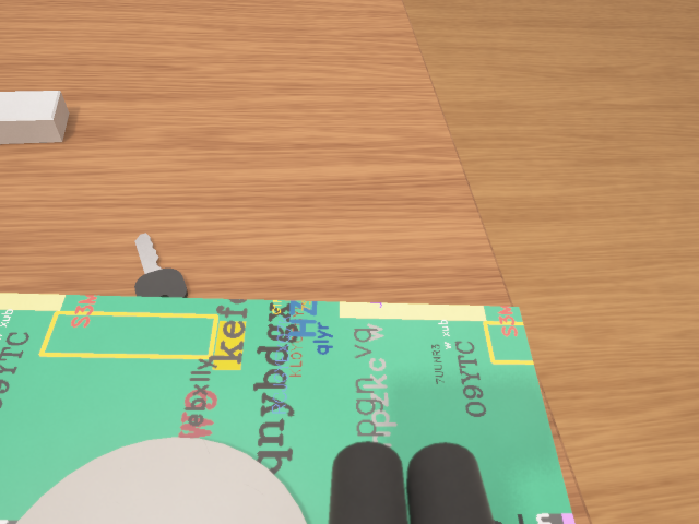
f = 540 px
**Say which is more distant from the camera: the key at [156, 275] or the block at [15, 117]. Answer in a sentence.**
Depth comparison of the key at [156, 275] and the block at [15, 117]: the farther is the block.

**Say which is more distant from the camera: pixel [518, 200] or pixel [176, 35]. Answer in a sentence.**
Depth comparison of pixel [518, 200] and pixel [176, 35]: the farther is pixel [518, 200].

**Say which is more distant from the camera: pixel [405, 346] or pixel [542, 496]. Answer in a sentence.**
Depth comparison of pixel [405, 346] and pixel [542, 496]: the farther is pixel [405, 346].

**Say which is more distant from the camera: pixel [86, 170] or pixel [320, 336]. Answer in a sentence.**
Depth comparison of pixel [86, 170] and pixel [320, 336]: the farther is pixel [86, 170].

